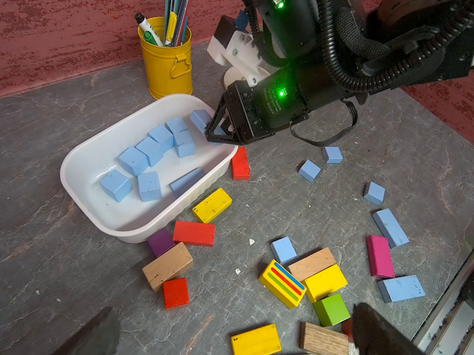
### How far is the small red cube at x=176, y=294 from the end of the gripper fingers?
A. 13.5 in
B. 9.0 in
B

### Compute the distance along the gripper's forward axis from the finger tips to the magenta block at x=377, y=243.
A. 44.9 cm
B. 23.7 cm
B

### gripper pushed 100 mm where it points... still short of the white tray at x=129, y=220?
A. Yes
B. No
A

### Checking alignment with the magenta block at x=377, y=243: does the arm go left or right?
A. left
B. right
B

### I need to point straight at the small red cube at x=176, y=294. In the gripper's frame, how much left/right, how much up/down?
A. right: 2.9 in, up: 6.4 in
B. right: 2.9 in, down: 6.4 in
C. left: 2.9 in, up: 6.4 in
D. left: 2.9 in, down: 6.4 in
D

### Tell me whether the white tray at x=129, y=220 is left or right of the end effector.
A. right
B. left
B

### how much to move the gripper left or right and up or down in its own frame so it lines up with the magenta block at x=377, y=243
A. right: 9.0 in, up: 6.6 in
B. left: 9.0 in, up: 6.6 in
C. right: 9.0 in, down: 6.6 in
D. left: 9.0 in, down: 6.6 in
C

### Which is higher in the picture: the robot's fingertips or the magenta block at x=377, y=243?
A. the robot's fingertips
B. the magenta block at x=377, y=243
B

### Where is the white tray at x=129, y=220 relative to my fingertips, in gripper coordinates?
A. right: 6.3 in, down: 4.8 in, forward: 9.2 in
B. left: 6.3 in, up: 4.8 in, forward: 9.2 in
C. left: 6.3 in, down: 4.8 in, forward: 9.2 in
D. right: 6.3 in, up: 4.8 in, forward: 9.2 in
C

